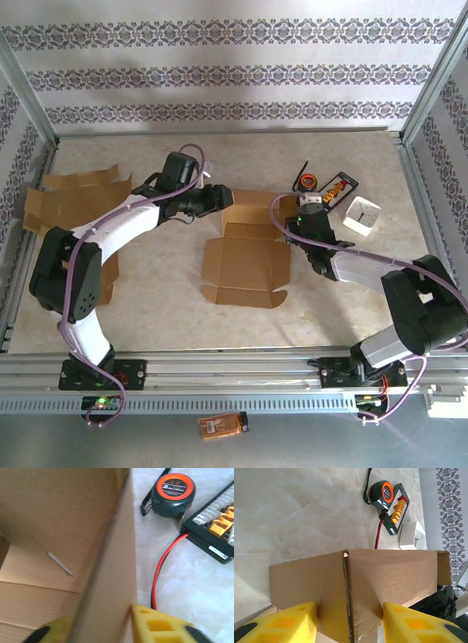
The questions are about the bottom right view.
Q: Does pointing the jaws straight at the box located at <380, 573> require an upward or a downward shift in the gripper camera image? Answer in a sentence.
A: That's a move up.
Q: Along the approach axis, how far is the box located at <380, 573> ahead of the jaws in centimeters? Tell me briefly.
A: 1.0 centimeters or so.
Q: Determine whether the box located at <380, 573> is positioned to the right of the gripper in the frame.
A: Yes.
